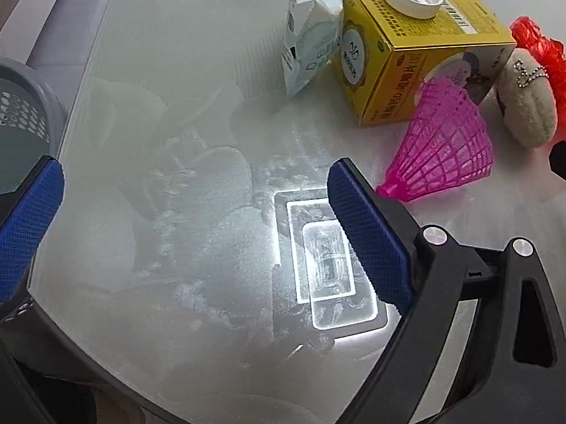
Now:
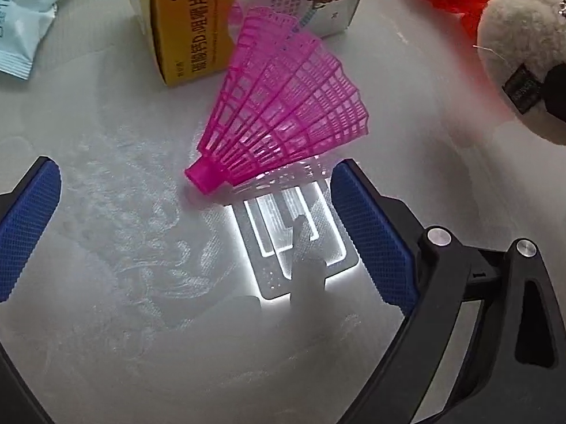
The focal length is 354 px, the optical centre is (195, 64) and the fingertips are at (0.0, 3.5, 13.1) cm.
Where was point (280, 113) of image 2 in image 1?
[447, 153]
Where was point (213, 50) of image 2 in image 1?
[400, 105]
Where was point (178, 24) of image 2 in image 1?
[391, 83]
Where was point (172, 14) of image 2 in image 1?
[392, 75]
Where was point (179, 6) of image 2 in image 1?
[398, 70]
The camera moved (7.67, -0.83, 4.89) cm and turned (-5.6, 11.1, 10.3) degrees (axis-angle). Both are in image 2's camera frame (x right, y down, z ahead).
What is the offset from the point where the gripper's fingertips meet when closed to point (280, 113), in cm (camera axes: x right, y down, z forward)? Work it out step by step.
Match in image 1: (447, 153)
Lens distortion: too large to triangulate
Depth ≈ 12.6 cm
Right of the camera = (x - centre x) · depth / focal length = (280 - 195) · 12.6 / 354 = 3.0 cm
Down from the camera = (y - centre y) · depth / focal length = (113 - 64) · 12.6 / 354 = 1.7 cm
From the fingertips = (right, down, depth) - fingertips = (3.0, 1.7, 12.6) - (0.0, 3.5, 13.1) = (3.0, -1.8, -0.5) cm
Between the fingers? maybe
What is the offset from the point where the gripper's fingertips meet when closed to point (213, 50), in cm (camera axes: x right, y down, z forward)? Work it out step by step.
Match in image 1: (400, 105)
Lens distortion: too large to triangulate
Depth ≈ 16.8 cm
Right of the camera = (x - centre x) · depth / focal length = (213 - 195) · 16.8 / 354 = 0.9 cm
Down from the camera = (y - centre y) · depth / focal length = (50 - 64) · 16.8 / 354 = -0.7 cm
From the fingertips = (right, down, depth) - fingertips = (0.9, -0.7, 16.8) - (0.0, 3.5, 13.1) = (0.9, -4.2, 3.7) cm
Between the fingers? no
